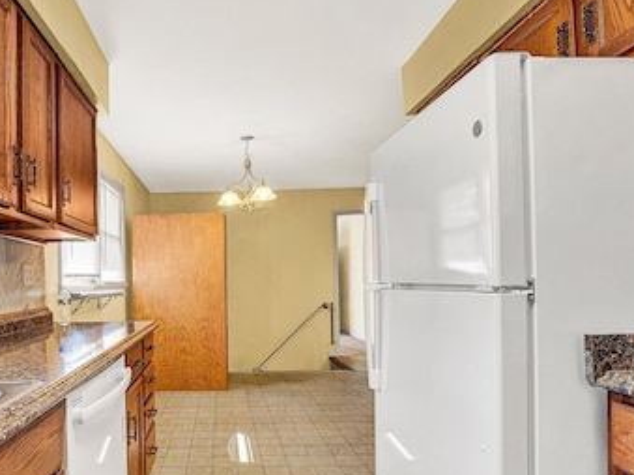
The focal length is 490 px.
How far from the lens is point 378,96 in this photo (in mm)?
3651

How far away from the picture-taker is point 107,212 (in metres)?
4.31

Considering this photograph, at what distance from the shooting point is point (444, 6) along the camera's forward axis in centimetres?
262

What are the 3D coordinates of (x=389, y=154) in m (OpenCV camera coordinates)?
(0.24, -0.30, 1.99)

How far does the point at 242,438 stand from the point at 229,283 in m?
2.96

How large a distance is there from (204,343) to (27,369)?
406 centimetres

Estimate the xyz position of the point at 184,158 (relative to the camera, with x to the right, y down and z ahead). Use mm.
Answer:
(-1333, -772, 4743)

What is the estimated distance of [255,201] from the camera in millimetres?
4433

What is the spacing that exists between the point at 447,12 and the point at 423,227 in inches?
55.9

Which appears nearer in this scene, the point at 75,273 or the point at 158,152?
the point at 75,273

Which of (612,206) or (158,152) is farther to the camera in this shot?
(158,152)

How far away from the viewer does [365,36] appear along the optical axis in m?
2.81

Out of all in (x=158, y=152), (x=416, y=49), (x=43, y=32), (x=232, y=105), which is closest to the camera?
(x=43, y=32)

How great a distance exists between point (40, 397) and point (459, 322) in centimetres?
111

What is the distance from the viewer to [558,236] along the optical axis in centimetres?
133

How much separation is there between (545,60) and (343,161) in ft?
13.0

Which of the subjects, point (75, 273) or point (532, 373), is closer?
point (532, 373)

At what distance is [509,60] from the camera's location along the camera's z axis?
4.48 ft

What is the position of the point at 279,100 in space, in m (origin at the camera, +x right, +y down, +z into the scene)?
(-0.30, -0.93, 3.54)

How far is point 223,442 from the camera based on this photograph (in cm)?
330

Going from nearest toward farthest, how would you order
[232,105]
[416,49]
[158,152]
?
[416,49] < [232,105] < [158,152]

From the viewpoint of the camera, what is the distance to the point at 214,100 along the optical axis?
3412mm

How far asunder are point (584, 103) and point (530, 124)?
14 centimetres
